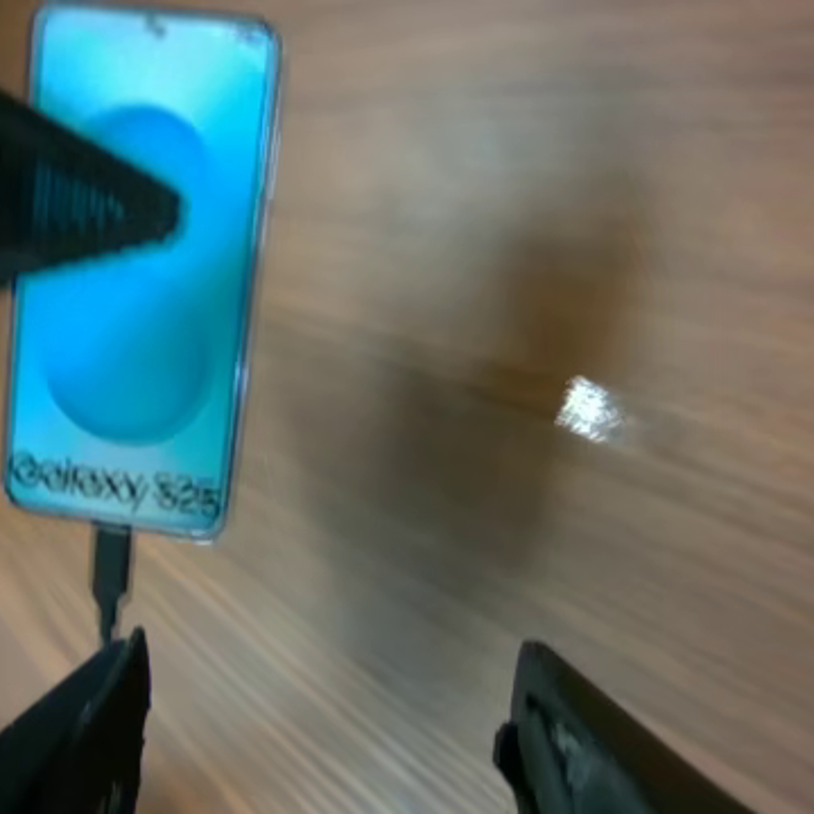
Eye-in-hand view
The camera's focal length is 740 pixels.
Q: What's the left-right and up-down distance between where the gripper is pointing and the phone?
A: Left by 0.049 m, up by 0.069 m
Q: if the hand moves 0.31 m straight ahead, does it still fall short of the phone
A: No
